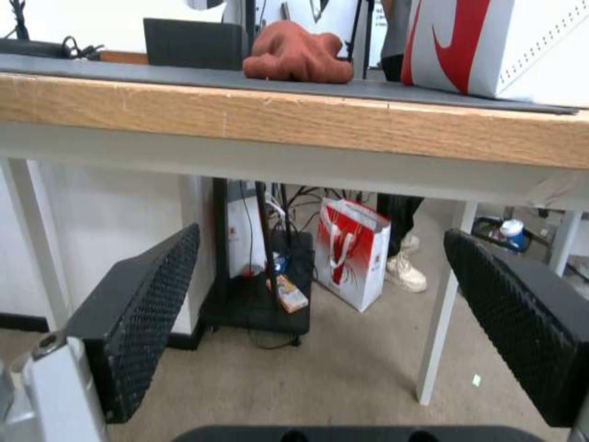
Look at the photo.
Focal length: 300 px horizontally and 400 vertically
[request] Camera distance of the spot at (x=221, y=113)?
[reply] 21.6 centimeters
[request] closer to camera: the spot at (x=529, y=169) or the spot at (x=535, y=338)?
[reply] the spot at (x=535, y=338)
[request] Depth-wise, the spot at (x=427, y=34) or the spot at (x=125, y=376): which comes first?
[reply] the spot at (x=125, y=376)
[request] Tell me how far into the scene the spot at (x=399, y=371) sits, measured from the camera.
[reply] 112.4 centimeters
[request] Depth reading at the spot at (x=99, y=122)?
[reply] 22.5 centimeters
